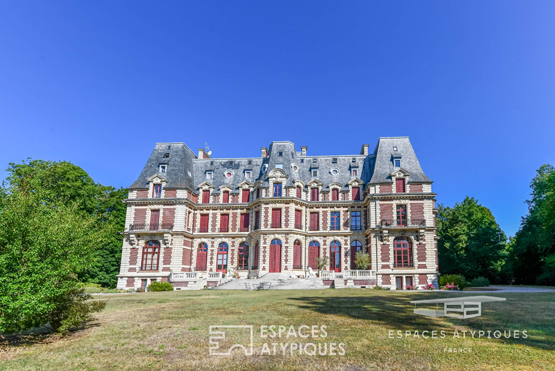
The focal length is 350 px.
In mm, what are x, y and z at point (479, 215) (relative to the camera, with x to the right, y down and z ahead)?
(25665, 3763, 44812)

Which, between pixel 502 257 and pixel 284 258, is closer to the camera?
pixel 284 258

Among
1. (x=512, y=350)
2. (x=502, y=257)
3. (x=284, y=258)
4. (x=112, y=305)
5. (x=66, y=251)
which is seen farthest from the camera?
(x=502, y=257)

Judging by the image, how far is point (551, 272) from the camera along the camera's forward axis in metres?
35.1

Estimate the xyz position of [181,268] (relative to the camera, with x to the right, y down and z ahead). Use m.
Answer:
(-10.04, 8.69, 36.91)

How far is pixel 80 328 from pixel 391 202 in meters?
29.4

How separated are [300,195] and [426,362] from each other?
102 ft

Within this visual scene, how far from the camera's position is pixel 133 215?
38062 mm

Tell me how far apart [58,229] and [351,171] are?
34261 mm

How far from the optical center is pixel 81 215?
41.3 feet

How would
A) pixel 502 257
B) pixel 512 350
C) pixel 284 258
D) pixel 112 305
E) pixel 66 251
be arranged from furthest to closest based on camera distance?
pixel 502 257, pixel 284 258, pixel 112 305, pixel 66 251, pixel 512 350

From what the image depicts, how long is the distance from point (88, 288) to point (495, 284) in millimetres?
46178

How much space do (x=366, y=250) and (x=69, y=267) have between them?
31.2 metres

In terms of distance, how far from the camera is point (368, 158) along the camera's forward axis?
4144 centimetres

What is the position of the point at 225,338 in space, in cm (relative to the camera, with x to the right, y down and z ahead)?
(-144, 418, 964)

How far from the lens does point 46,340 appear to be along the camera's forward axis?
9.98 meters

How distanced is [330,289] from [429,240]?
12108mm

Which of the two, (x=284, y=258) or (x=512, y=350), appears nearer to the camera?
(x=512, y=350)

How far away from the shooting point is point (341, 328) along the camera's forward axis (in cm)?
1038

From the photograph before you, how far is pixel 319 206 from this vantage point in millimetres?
39000

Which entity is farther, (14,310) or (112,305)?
(112,305)

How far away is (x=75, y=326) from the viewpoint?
11.4 m

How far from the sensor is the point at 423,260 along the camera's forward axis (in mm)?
33406
